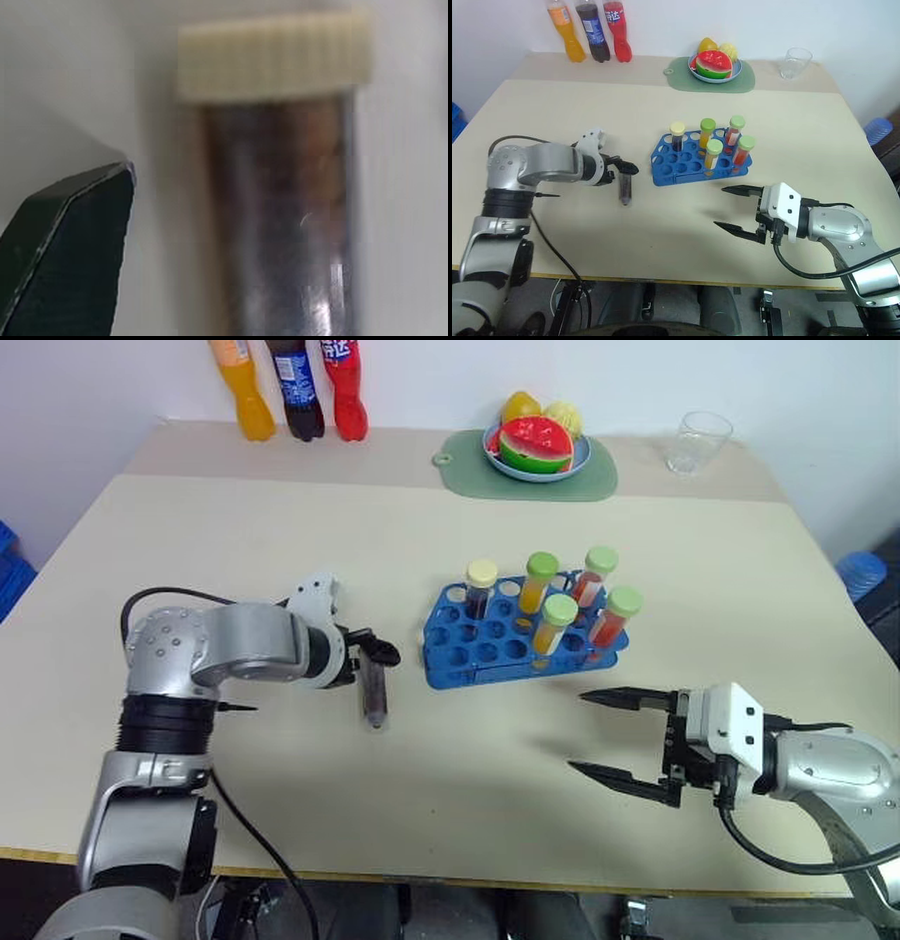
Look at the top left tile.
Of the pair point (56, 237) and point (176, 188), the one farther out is point (176, 188).
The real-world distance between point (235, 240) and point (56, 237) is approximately 39 mm.
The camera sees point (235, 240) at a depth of 103 mm.
